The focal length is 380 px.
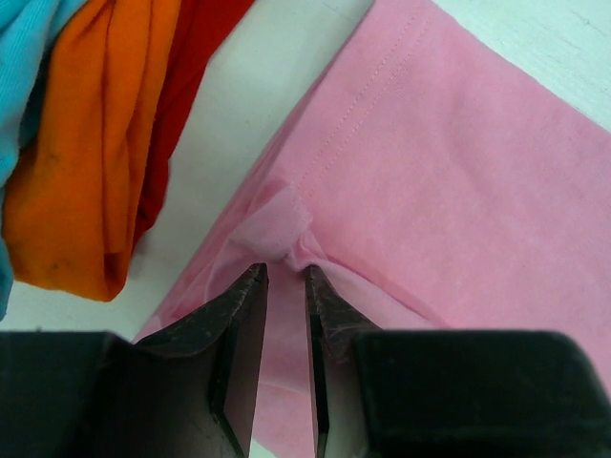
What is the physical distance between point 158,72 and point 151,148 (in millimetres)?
34

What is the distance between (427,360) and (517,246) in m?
0.160

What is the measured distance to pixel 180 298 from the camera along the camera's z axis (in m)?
0.175

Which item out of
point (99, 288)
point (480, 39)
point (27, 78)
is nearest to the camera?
point (27, 78)

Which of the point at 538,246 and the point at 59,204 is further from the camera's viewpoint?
the point at 538,246

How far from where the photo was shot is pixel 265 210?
0.162 meters

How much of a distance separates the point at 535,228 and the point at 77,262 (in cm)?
18.7

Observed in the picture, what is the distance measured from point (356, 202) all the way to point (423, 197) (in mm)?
30

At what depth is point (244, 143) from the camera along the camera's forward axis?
16.8 cm

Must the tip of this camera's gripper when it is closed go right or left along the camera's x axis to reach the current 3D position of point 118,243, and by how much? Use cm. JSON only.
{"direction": "left", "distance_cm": 6.2}

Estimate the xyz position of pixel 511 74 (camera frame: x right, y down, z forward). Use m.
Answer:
(0.092, -0.068, 0.160)

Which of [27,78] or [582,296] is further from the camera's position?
[582,296]

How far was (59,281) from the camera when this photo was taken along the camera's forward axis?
13.6 centimetres

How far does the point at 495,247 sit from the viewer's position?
0.548 feet

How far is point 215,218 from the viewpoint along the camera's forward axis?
6.73 inches

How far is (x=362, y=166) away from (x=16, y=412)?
0.151 meters

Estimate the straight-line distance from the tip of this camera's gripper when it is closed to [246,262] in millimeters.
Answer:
24

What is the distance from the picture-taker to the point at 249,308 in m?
0.115

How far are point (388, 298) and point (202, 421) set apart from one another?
0.387ft

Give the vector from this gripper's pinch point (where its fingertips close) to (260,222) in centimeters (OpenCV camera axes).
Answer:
(-1.1, -2.1, 1.2)

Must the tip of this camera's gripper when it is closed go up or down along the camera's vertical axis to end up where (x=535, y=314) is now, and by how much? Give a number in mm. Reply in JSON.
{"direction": "down", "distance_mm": 21}

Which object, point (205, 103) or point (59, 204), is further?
point (205, 103)

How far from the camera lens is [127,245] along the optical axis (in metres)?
0.148

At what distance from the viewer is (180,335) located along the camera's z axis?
0.079 metres

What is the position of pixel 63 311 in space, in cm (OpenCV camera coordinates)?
(-11.3, 3.8, 17.8)

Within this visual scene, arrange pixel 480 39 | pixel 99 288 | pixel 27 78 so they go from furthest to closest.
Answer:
pixel 480 39 → pixel 99 288 → pixel 27 78

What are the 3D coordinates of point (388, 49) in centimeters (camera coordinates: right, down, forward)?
(3.9, -7.9, 16.1)
